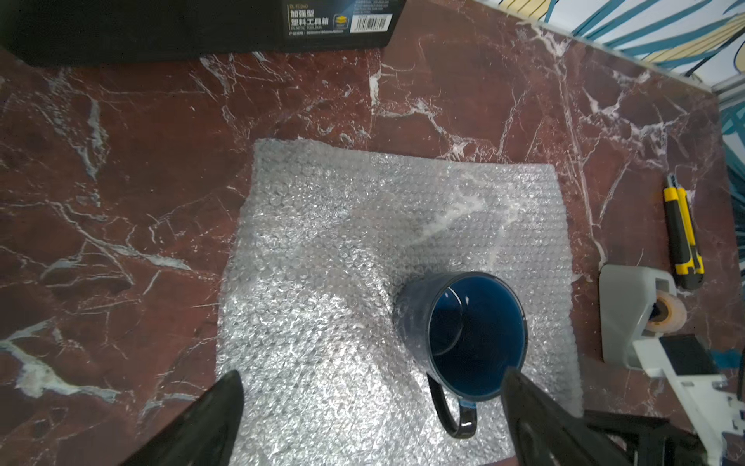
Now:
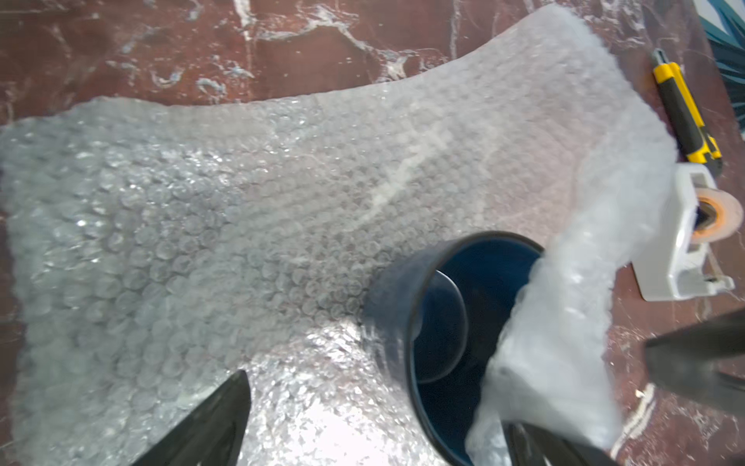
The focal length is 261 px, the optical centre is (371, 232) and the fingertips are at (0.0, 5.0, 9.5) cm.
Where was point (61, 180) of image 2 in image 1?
[281, 174]
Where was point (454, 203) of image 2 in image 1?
[474, 250]
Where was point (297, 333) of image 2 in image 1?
[358, 294]
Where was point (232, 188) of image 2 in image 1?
[348, 200]
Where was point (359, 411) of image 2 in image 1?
[380, 353]
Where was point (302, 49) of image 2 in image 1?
[402, 126]
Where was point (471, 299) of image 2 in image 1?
[467, 313]
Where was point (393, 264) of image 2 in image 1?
[424, 275]
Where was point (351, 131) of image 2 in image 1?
[422, 186]
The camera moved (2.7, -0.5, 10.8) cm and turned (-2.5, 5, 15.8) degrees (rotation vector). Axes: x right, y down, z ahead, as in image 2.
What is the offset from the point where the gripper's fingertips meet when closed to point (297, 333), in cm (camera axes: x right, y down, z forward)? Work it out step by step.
In image 1: (358, 294)
Lens distortion: small
Corrected for the turn = (358, 294) rotated by (2.5, -5, -15.8) degrees = (351, 287)
Disparity in x = 351 - 297 = 54 px
Pixels from centre = 351 - 371 = -20 px
Depth = (focal length × move right - pixels from centre × move ahead) / disparity = (261 × 2.7 - (-20) × 10.8) / 54 = (704.7 - (-216)) / 54 = 920.7 / 54 = 17.1 cm
Right of the camera ≈ -4.8 cm
Down from the camera ≈ 6.2 cm
From the fingertips = (right, down, depth) - fingertips = (-4.8, 6.2, 17.1) - (0.0, 5.0, 9.5) = (-4.8, 1.2, 7.6) cm
Is that point where the fingertips would close? no
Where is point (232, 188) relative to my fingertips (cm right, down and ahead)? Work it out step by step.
In image 1: (348, 200)
Lens distortion: small
Corrected for the turn = (348, 200) rotated by (2.5, -5, -15.8) degrees = (315, 199)
Disparity in x = 315 - 232 = 83 px
Pixels from centre = 315 - 371 = -56 px
Depth = (focal length × move right - pixels from centre × move ahead) / disparity = (261 × 2.7 - (-56) × 10.8) / 83 = (704.7 - (-604.8)) / 83 = 1309.5 / 83 = 15.8 cm
Right of the camera ≈ -8.4 cm
Down from the camera ≈ -2.5 cm
From the fingertips = (right, down, depth) - fingertips = (-8.4, -2.5, 15.8) - (0.0, 5.0, 9.5) = (-8.4, -7.5, 6.3) cm
Is that point where the fingertips would close? no
